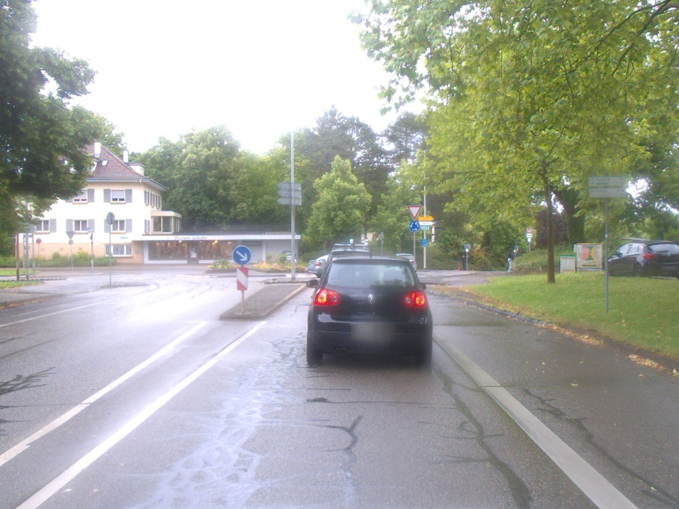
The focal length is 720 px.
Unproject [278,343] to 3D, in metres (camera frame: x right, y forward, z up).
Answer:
(-1.02, 12.07, -1.42)

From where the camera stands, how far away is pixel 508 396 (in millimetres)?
7795

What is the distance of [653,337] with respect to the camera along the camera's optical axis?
11.7m

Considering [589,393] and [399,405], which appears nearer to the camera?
[399,405]

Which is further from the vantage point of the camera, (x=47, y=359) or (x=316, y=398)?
(x=47, y=359)

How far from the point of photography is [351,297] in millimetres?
9256

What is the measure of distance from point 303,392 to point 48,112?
20.2 metres

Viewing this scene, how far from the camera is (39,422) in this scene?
6.48m

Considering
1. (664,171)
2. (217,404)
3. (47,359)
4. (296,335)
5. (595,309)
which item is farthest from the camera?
(664,171)

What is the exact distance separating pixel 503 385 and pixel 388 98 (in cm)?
584

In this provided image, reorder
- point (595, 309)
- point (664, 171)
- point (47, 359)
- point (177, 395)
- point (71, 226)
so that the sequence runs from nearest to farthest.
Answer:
point (177, 395) → point (47, 359) → point (595, 309) → point (664, 171) → point (71, 226)

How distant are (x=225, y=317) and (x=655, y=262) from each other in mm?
17281

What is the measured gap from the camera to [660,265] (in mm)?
26047

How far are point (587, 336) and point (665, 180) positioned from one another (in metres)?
30.5

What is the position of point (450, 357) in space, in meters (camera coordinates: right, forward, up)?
(1.60, 10.31, -1.42)

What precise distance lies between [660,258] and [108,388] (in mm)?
23122

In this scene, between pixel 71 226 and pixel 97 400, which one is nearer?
pixel 97 400

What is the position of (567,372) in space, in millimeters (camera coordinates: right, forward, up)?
(3010, 9408, -1485)

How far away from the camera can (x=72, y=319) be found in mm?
17561

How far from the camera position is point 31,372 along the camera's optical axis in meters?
9.36

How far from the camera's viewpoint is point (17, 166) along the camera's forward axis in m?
25.8

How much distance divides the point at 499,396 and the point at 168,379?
12.5 feet

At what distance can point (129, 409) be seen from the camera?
6.97 metres
